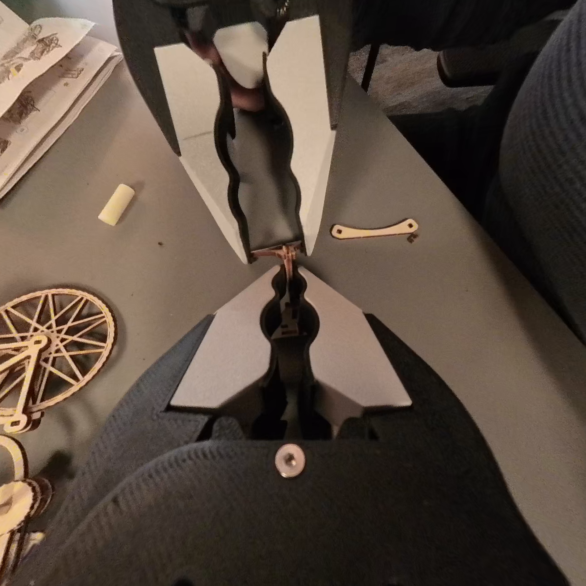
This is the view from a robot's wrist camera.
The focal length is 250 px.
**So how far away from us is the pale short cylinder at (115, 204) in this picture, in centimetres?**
16 cm

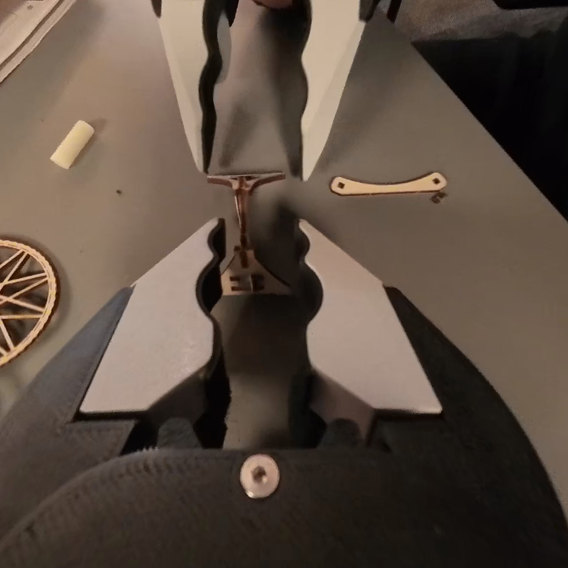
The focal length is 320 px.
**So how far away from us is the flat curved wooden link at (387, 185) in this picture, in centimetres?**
16 cm

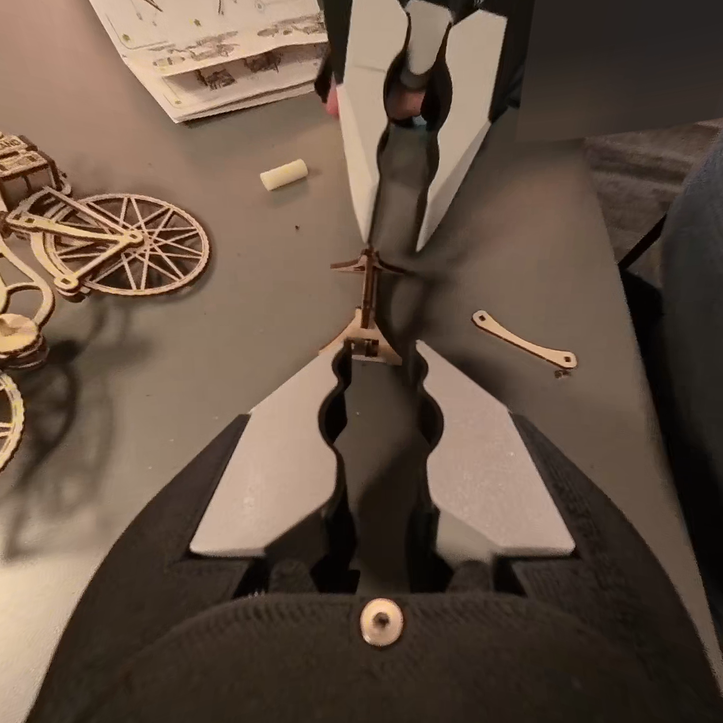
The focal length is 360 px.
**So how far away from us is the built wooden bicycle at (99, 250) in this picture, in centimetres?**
18 cm

